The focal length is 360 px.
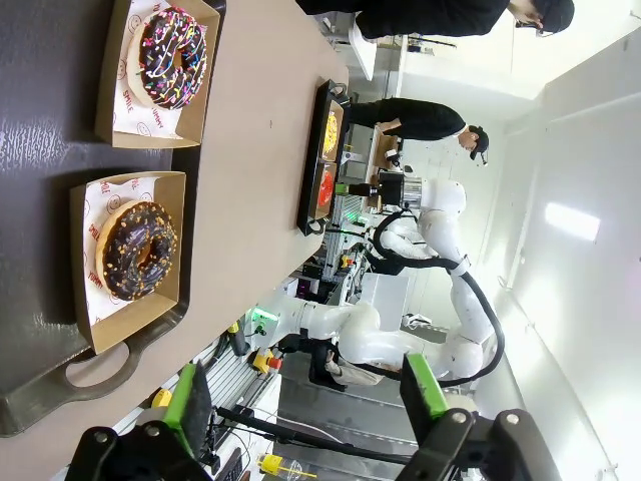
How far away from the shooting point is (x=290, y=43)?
58.1cm

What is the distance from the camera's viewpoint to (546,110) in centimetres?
343.0

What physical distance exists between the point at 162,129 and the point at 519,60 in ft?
14.877

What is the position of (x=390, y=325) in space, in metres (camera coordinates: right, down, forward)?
(0.558, 0.629, 2.782)

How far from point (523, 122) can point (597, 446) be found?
3795 millimetres

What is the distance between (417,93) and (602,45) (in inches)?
92.38

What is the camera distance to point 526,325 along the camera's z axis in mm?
3214

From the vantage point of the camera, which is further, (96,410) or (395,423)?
(395,423)

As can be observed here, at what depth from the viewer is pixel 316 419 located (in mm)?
3986

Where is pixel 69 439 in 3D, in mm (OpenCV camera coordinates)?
(-243, 188, 254)

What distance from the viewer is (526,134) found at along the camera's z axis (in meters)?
3.907

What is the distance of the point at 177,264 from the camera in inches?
14.25

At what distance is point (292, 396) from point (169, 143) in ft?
14.526

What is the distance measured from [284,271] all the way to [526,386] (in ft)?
10.115

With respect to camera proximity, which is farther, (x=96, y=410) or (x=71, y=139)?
(x=96, y=410)

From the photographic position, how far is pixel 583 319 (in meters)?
2.188

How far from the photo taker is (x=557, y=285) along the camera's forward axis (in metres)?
2.739

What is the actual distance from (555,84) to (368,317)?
3.837 m

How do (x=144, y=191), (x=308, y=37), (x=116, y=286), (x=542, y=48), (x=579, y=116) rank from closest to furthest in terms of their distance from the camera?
(x=116, y=286) → (x=144, y=191) → (x=308, y=37) → (x=579, y=116) → (x=542, y=48)

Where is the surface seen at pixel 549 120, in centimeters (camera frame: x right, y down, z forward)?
(258.4, -140.3, 332.8)

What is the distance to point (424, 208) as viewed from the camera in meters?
0.930

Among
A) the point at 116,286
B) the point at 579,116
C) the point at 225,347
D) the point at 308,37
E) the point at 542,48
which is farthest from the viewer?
the point at 542,48
